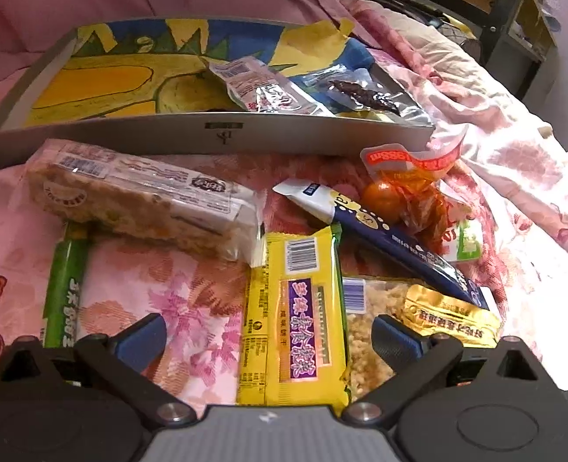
If I'm looking through this camera, how far away is the spot at (379,320)? Answer in a sentence.
Along the camera's viewing axis, the spot at (379,320) is 5.0 in out.
Tell me the distance from the viewpoint to the spot at (153,147). Answer in a sentence.
The range from the camera to the spot at (153,147) is 7.8 in.
For this image, determine the depth of the yellow packet at (296,329). Answer in a sentence.
Relative to the camera, the yellow packet at (296,329) sits at a depth of 5.8 in.
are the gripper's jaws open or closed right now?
Open
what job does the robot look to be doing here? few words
Probably sorting packaged snacks into a tray
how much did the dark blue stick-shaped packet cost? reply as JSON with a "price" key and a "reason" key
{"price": null, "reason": "can't tell the cost from a photo"}
